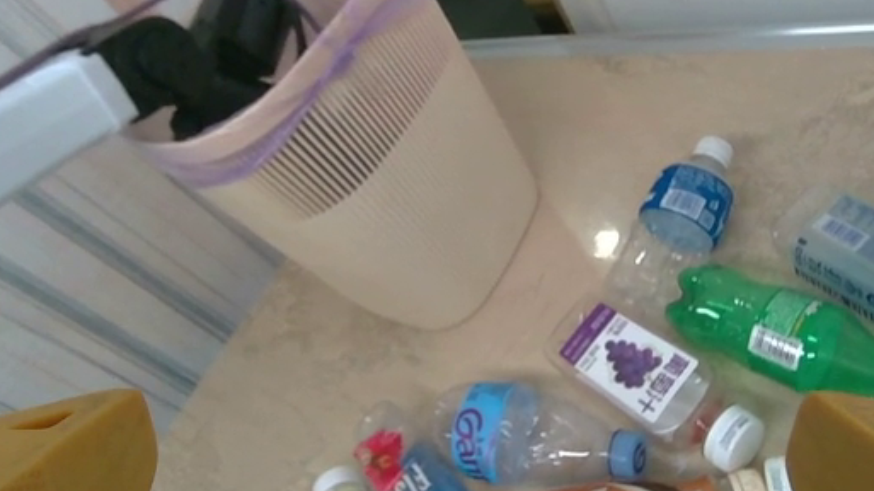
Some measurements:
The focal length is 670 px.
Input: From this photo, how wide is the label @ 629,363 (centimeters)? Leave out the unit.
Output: 5.3
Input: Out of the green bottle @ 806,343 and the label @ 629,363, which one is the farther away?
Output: label
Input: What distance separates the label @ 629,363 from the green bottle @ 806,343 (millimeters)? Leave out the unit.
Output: 118
